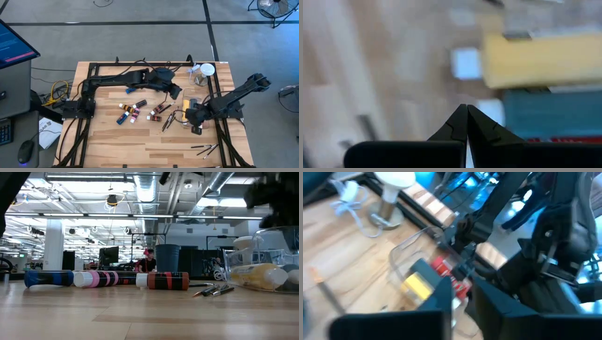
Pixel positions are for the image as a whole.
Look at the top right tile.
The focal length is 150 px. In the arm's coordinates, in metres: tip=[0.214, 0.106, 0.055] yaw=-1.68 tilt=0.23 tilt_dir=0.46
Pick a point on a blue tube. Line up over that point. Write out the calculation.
Blue tube: at (550, 112)
Where the gripper would land: (469, 90)
Gap right in the image ≈ 0.084 m
Gap up in the image ≈ -0.017 m
Image right, in the arm's axes = (cos(yaw), sin(yaw)) = (cos(-1.68), sin(-1.68)) = (-0.109, -0.994)
Image up, in the arm's axes = (-sin(yaw), cos(yaw)) = (0.994, -0.109)
Move = gap right × image right + gap up × image up = 0.084 × (-0.109, -0.994) + (-0.017) × (0.994, -0.109) = (-0.026, -0.082) m
Goal = tip + move = (0.214, 0.106) + (-0.026, -0.082) = (0.188, 0.024) m
Distance to move = √((-0.026)² + (-0.082)²) = 0.086 m
Lined up before the move (within 0.02 m)? 0.086 ≥ 0.02, so no
